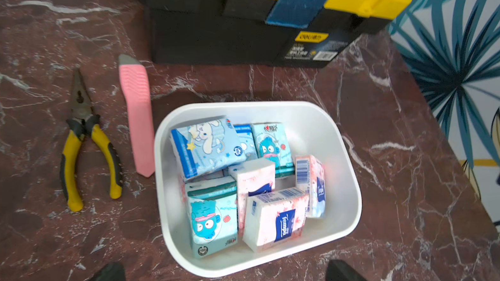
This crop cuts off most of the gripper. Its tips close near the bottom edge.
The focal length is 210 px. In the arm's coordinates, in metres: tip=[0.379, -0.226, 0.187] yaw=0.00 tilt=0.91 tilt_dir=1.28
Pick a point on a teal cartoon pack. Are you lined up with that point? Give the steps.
Teal cartoon pack: pixel (207, 145)
Where the gripper would land if lowered straight down: (184, 256)
Gap right in the image ≈ 0.019 m
Gap up in the image ≈ 0.102 m
Image right, in the arm's axes = (cos(yaw), sin(yaw)) = (cos(0.00), sin(0.00)) = (1.000, 0.000)
Image up, in the arm's axes = (-sin(yaw), cos(yaw)) = (0.000, 1.000)
Move = gap right · image right + gap up · image up = 0.019 · (1.000, 0.000) + 0.102 · (0.000, 1.000) = (0.019, 0.102) m
Target = tip + move = (0.379, -0.226) + (0.019, 0.102) = (0.398, -0.124) m
Distance to move = √(0.019² + 0.102²) = 0.104 m
Lined up (within 0.02 m)? 0.104 ≥ 0.02, so no
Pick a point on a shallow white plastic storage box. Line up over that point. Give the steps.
Shallow white plastic storage box: pixel (313, 134)
Where the gripper would land if lowered straight down: (184, 256)
Gap right in the image ≈ 0.186 m
Gap up in the image ≈ 0.150 m
Image right, in the arm's axes = (cos(yaw), sin(yaw)) = (cos(0.00), sin(0.00)) = (1.000, 0.000)
Image up, in the arm's axes = (-sin(yaw), cos(yaw)) = (0.000, 1.000)
Move = gap right · image right + gap up · image up = 0.186 · (1.000, 0.000) + 0.150 · (0.000, 1.000) = (0.186, 0.150) m
Target = tip + move = (0.379, -0.226) + (0.186, 0.150) = (0.565, -0.076) m
Distance to move = √(0.186² + 0.150²) = 0.239 m
Already lined up (within 0.02 m)? 0.239 ≥ 0.02, so no
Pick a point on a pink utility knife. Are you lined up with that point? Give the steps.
Pink utility knife: pixel (133, 74)
Where the gripper would land if lowered straight down: (184, 256)
Gap right in the image ≈ -0.073 m
Gap up in the image ≈ 0.203 m
Image right, in the arm's axes = (cos(yaw), sin(yaw)) = (cos(0.00), sin(0.00)) = (1.000, 0.000)
Image up, in the arm's axes = (-sin(yaw), cos(yaw)) = (0.000, 1.000)
Move = gap right · image right + gap up · image up = -0.073 · (1.000, 0.000) + 0.203 · (0.000, 1.000) = (-0.073, 0.203) m
Target = tip + move = (0.379, -0.226) + (-0.073, 0.203) = (0.306, -0.023) m
Distance to move = √((-0.073)² + 0.203²) = 0.216 m
Lined up (within 0.02 m)? 0.216 ≥ 0.02, so no
